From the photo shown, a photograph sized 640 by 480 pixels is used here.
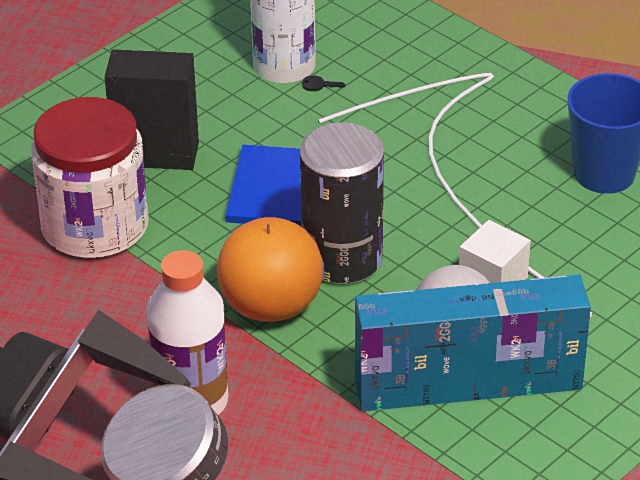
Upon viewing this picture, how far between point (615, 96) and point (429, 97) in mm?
182

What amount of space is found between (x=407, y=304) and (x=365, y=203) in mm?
123

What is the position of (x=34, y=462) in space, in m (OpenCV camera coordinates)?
(-0.200, 0.156, 1.521)

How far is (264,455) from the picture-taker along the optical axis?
1.624 meters

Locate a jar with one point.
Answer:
(89,177)

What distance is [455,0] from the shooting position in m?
3.162

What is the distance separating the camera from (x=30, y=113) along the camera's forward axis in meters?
1.930

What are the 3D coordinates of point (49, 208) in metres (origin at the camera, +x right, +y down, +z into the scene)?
(-0.220, -0.026, 1.760)

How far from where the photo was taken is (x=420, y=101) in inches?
76.24

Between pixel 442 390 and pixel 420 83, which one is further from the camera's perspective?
pixel 420 83

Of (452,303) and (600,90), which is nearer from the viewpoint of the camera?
(452,303)

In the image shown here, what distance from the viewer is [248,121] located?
6.293ft

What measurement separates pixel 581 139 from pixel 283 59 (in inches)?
11.62

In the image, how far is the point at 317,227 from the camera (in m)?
1.723

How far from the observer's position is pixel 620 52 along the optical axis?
3066mm

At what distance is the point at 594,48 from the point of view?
3.073 m

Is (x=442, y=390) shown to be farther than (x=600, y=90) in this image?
No

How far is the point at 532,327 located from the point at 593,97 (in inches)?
11.85

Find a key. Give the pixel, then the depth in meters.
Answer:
[319,83], 1.952 meters
